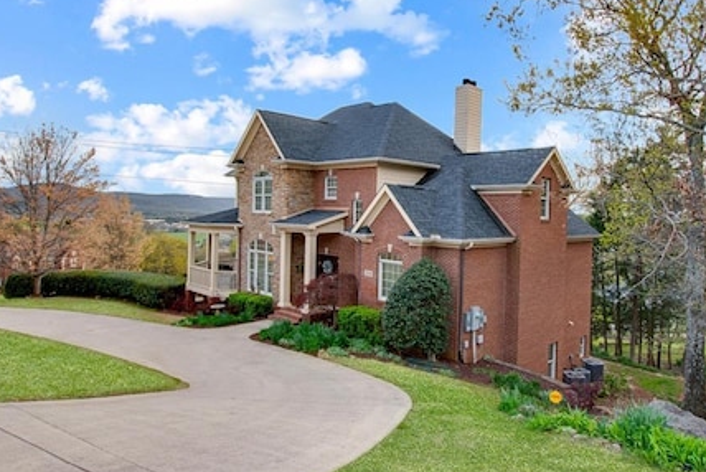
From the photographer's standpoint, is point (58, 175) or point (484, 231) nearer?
point (484, 231)

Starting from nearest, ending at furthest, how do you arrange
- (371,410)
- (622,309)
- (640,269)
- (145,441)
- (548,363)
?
(145,441) → (371,410) → (548,363) → (640,269) → (622,309)

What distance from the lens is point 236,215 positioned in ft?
81.7

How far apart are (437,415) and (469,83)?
16070 millimetres

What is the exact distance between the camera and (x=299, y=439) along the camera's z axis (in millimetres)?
7521

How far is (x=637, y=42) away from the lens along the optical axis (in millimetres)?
9286

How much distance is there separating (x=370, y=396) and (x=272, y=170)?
13.8m

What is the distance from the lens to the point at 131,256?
43.1 metres

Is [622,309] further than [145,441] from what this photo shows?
Yes

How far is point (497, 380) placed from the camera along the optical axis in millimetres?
13593

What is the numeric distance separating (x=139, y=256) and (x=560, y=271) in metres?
34.1

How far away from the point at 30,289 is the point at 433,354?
74.7 ft

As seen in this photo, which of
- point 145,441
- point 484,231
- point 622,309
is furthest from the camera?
point 622,309

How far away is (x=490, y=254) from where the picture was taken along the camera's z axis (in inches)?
646

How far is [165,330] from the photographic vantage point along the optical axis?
60.6ft

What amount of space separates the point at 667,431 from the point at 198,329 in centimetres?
1524

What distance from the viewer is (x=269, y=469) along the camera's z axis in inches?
254

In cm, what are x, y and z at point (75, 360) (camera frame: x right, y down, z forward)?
(-592, 265, 1253)

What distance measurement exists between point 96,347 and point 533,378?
11838 millimetres

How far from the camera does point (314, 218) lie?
20715mm

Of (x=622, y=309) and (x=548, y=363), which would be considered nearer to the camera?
(x=548, y=363)

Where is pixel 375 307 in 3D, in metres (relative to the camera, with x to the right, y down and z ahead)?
(0.73, 2.21, 17.17)

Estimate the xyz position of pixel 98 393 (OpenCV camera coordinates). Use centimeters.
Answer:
(-435, 269, 1004)
